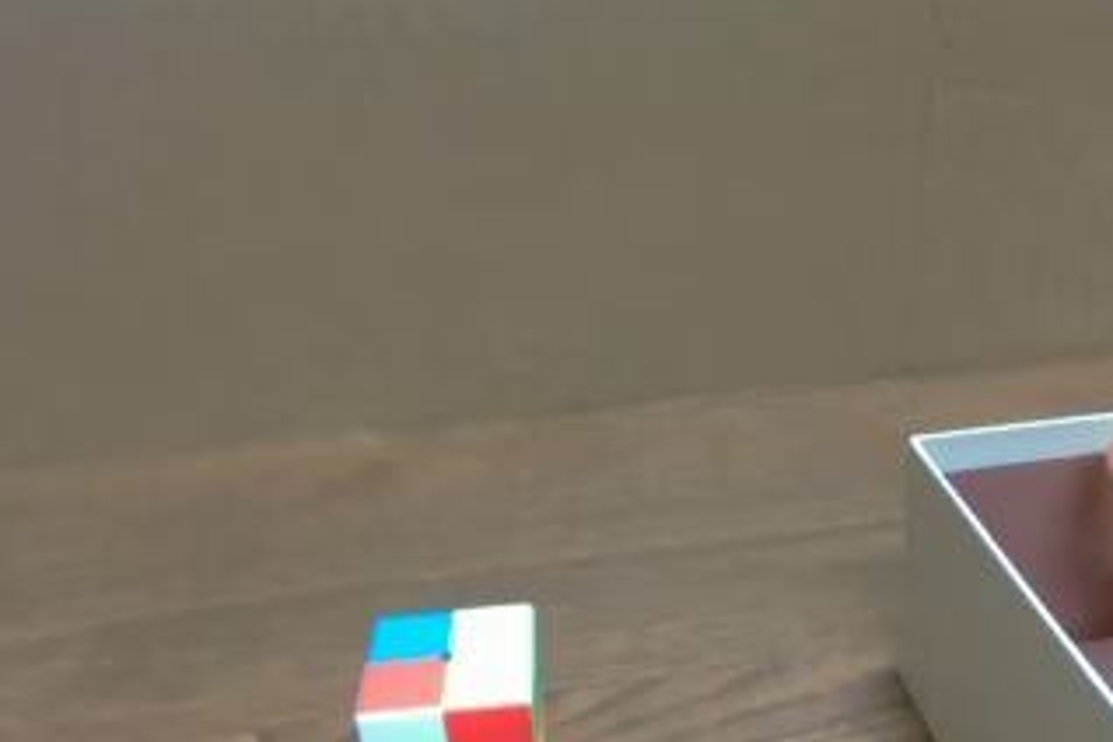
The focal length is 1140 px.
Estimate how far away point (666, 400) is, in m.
0.62
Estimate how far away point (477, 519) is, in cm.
50.9
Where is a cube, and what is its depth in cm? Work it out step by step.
Location: (446, 684)
Edges: (359, 730), (541, 719)
Size in pixels = √((541 - 359)² + (730 - 719)²) = 182 px
Physical size ≈ 5.0 cm
Distance = focal length × physical size / size in pixels = 1140 × 5.0 / 182 = 31.3 cm
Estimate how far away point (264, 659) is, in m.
0.42
